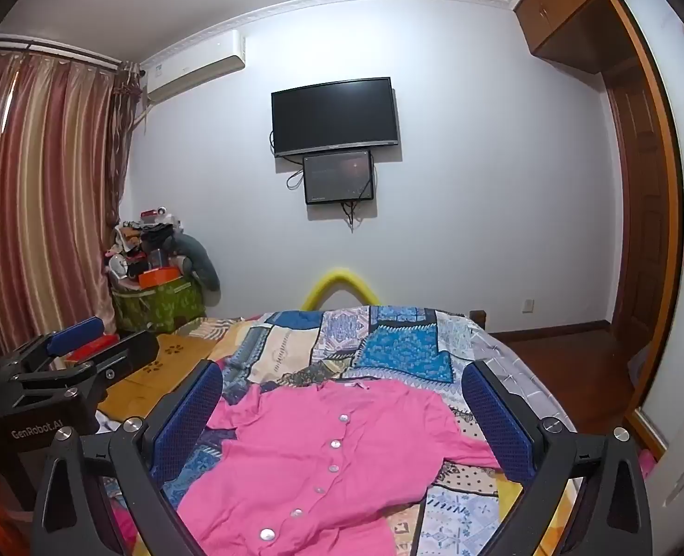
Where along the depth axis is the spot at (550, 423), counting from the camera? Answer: 0.065 meters or so.
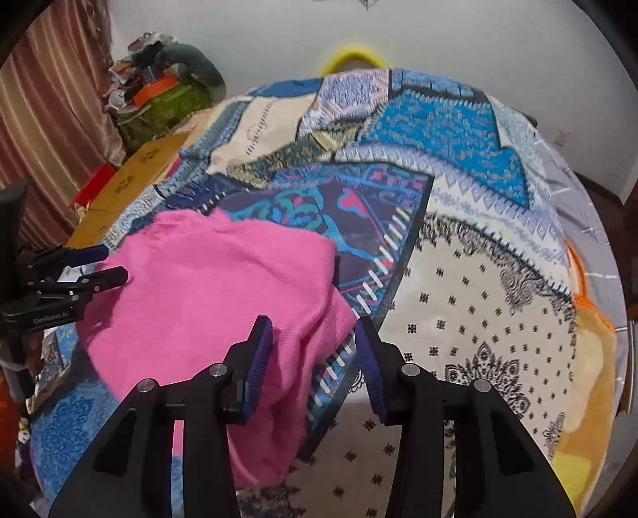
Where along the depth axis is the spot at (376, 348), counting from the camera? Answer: 0.089 meters or so.
